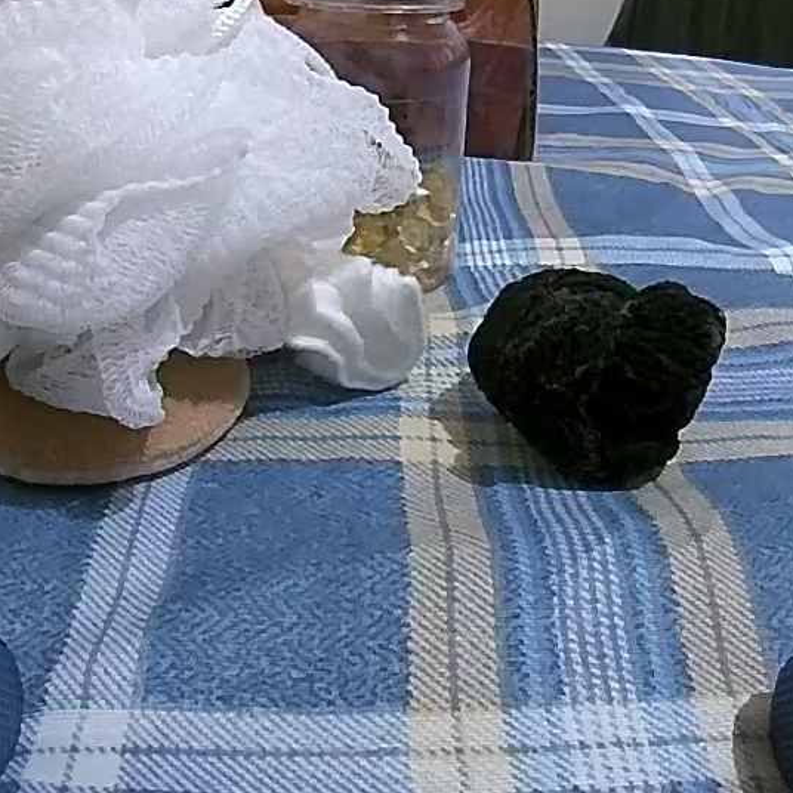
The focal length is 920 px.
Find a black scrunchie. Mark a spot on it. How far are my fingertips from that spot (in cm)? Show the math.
Where the fingertips would meet: at (399, 640), depth: about 12.9 cm
Black scrunchie: at (601, 372), depth: about 13.9 cm
Ahead = object depth - fingertip depth = 13.9 - 12.9 = 1.0 cm
Right of the fingertips: about 3.1 cm
Down from the fingertips: about -3.9 cm
Straight-line distance = sqrt(ahead^2 + right^2 + down^2) = sqrt(1.0^2 + 3.1^2 + (-3.9)^2) = 5.1 cm
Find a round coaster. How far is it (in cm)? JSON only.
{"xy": [105, 431], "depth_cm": 14.5}
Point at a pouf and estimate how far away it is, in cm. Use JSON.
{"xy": [105, 172], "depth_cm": 12.2}
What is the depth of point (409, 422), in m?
0.165
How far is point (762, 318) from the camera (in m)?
0.204
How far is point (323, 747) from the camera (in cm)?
10.4
